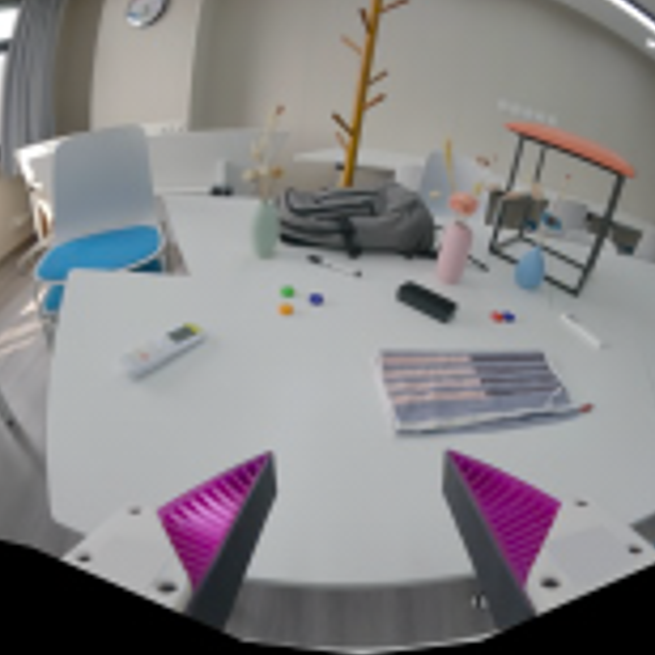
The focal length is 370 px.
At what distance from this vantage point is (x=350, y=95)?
2488 millimetres

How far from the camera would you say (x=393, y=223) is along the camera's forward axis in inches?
37.95

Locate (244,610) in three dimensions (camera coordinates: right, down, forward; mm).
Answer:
(-276, 856, 857)

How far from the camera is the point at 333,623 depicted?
2.795ft

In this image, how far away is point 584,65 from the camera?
2.012 metres

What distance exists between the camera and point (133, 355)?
1.769ft

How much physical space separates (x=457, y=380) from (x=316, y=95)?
2.705 m

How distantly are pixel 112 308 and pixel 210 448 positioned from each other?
420 millimetres

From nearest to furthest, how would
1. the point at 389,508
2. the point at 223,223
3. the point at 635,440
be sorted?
the point at 389,508
the point at 635,440
the point at 223,223

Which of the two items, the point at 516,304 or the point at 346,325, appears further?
the point at 516,304

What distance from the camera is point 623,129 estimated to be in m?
2.280

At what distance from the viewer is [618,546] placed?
0.061 metres

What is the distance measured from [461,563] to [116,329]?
2.202ft

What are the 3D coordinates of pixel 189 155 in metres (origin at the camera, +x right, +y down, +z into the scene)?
(-0.704, -0.841, 1.617)

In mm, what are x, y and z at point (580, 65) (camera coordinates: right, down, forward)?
(2144, -2299, 2024)

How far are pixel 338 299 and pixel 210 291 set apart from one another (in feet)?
0.906

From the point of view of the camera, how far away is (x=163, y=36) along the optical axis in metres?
1.848

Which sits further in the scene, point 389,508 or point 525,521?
point 389,508

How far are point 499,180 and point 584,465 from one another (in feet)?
9.113

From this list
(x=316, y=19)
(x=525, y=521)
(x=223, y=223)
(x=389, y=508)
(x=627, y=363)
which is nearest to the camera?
(x=525, y=521)

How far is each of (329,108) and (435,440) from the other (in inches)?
109.87

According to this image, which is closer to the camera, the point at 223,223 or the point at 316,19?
the point at 223,223

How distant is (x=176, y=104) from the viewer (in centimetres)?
219.7
